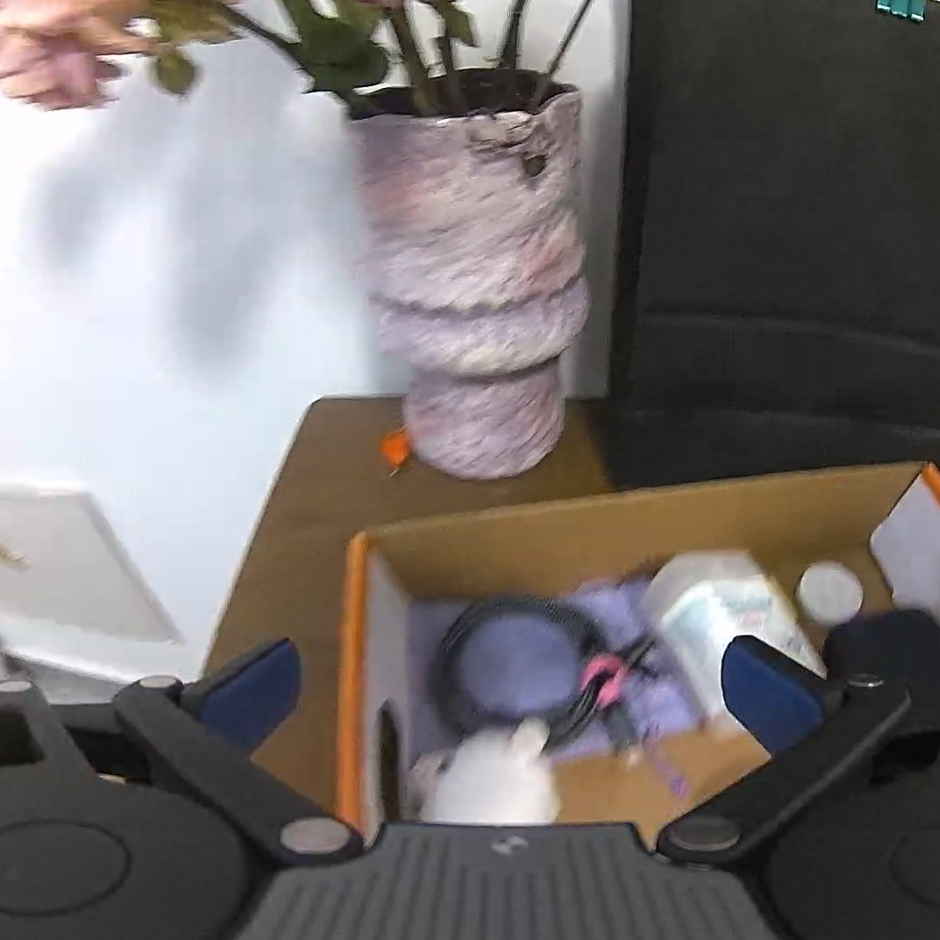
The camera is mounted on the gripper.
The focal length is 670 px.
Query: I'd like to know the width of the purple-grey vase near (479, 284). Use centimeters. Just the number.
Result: 12.4
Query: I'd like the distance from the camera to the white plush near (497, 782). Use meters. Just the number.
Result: 0.250
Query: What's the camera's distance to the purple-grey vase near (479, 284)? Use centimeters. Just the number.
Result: 32.7
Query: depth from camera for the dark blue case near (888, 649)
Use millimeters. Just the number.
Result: 300
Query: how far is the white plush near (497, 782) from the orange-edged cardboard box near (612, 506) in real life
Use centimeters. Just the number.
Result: 14.8
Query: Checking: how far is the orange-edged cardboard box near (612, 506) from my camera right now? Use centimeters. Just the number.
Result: 33.3
